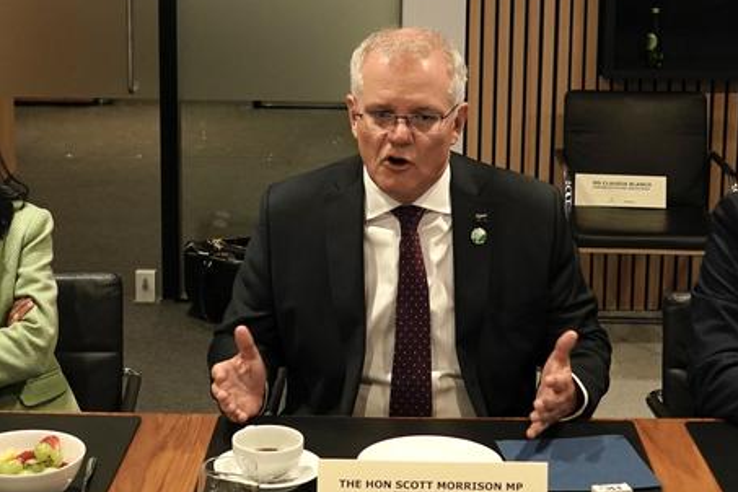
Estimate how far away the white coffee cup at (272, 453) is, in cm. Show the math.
Opposite edges: (231, 449), (305, 450)
Actual size: about 11.0 cm
Size in the image = sqrt((305 - 231)^2 + (450 - 449)^2) = 74 px
Focal length: about 1360 px
Depth = focal length * actual size / size in the image = 1360 * 11.0 / 74 = 202.2 cm
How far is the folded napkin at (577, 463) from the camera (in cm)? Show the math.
Opposite edges: (496, 445), (658, 485)
Actual size: about 25.9 cm
Size in the image = sqrt((658 - 496)^2 + (485 - 445)^2) = 167 px
Depth = focal length * actual size / size in the image = 1360 * 25.9 / 167 = 210.9 cm
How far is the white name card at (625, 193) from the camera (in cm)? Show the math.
Opposite edges: (573, 190), (667, 193)
Actual size: about 36.1 cm
Size in the image = sqrt((667 - 573)^2 + (193 - 190)^2) = 94 px
Depth = focal length * actual size / size in the image = 1360 * 36.1 / 94 = 522.3 cm
